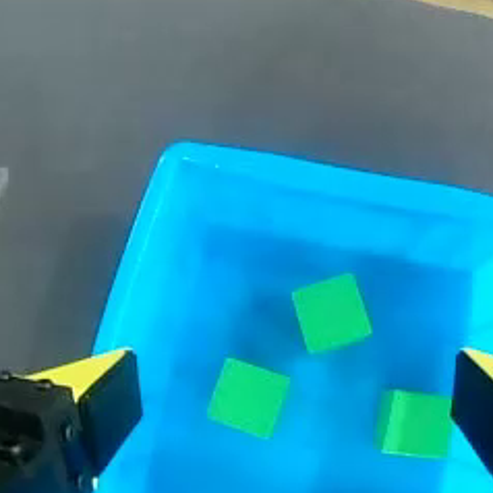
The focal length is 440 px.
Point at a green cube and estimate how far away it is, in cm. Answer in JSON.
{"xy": [332, 315], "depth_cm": 18.6}
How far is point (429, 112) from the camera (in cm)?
27.4
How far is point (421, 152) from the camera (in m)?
0.262
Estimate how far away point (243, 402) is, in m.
0.169
